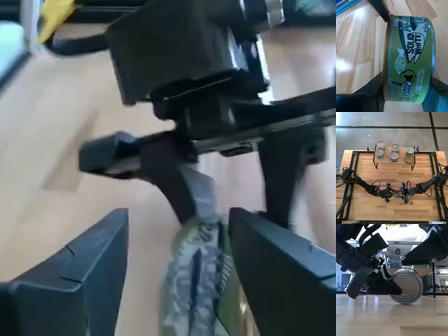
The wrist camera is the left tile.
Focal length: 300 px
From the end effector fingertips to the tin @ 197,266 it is 2 centimetres.
